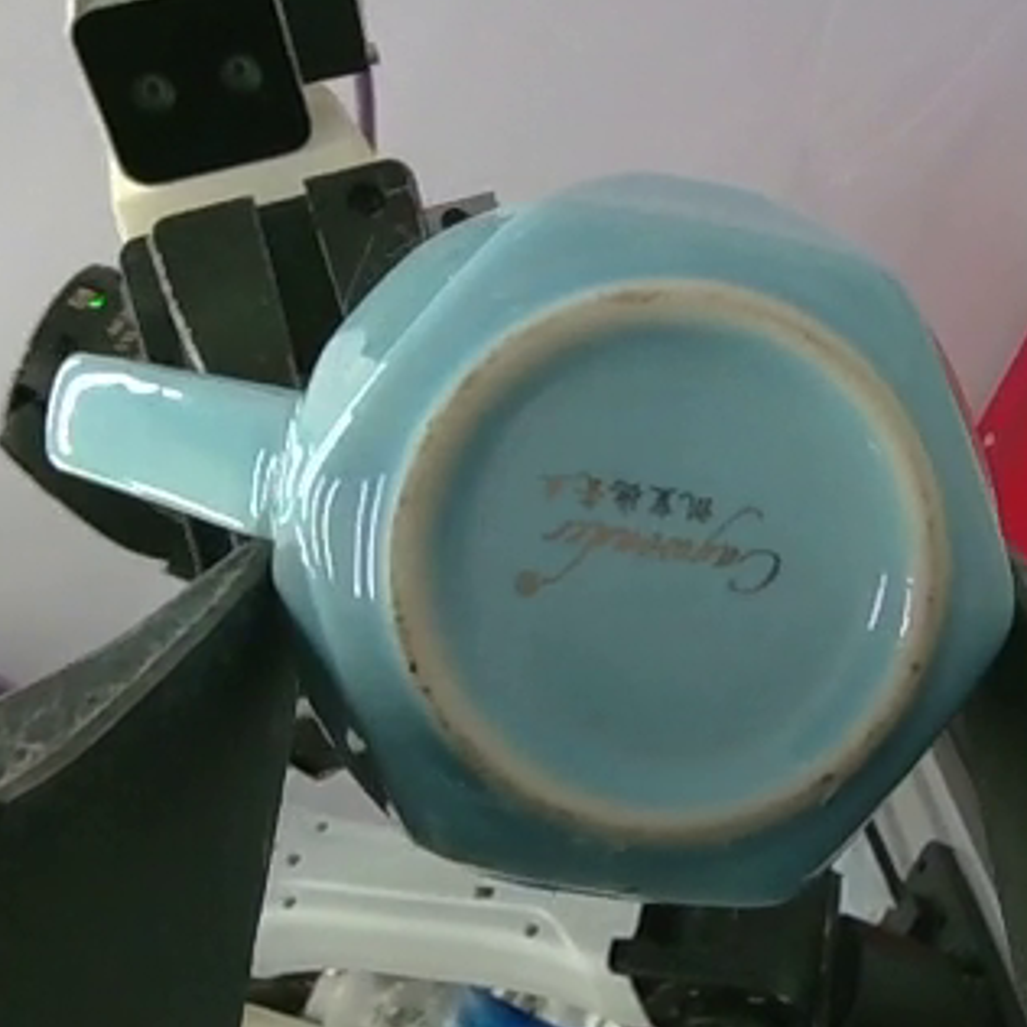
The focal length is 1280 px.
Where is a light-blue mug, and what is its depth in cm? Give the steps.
Position in the image: (619, 498)
Edge pixels: (387, 279), (883, 798)
Span in the image = √((883 - 387)² + (798 - 279)²) = 718 px
True span ≈ 6.4 cm
Depth = focal length × true span / span in the image = 1280 × 6.4 / 718 = 11.4 cm
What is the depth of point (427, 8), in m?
0.72
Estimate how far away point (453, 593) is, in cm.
10.5
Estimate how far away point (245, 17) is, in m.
0.26
